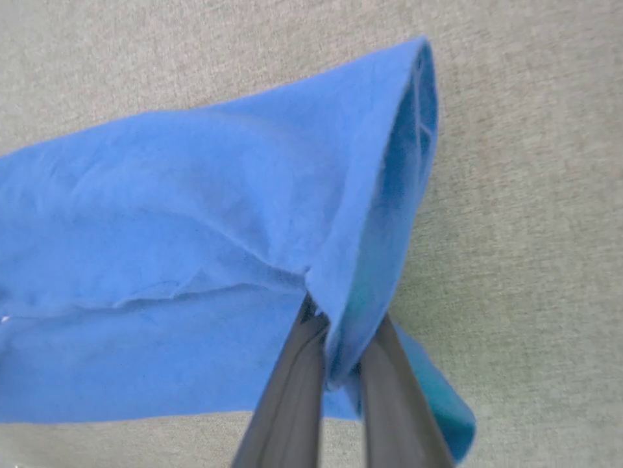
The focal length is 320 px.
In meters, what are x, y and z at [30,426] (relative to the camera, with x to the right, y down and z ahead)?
(-0.179, 0.122, 0.212)

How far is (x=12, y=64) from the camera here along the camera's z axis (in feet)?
0.671

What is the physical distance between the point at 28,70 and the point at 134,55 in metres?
0.086

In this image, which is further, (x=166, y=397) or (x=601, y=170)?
(x=166, y=397)

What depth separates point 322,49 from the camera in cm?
13.0

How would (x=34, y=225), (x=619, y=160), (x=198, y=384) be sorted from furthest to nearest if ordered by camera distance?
(x=34, y=225) > (x=198, y=384) > (x=619, y=160)

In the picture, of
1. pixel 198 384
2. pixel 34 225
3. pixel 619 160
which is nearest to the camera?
pixel 619 160

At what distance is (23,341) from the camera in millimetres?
186

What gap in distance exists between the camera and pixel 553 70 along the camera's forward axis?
0.102 metres

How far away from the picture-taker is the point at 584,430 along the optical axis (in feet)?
0.334

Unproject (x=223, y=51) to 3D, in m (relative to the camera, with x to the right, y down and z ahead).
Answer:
(-0.039, -0.082, 0.146)

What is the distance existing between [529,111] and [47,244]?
231mm

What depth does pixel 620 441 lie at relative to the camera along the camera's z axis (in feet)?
0.319

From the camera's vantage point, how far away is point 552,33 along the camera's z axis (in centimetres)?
10.3

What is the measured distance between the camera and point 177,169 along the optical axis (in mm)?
140

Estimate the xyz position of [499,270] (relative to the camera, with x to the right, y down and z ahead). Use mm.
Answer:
(68, 13, 110)

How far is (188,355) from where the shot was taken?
15.3 centimetres

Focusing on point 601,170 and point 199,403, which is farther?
point 199,403

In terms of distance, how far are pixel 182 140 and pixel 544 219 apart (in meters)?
0.145

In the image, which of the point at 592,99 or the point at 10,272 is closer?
the point at 592,99

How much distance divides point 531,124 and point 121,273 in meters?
0.183

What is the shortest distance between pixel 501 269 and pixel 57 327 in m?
0.214
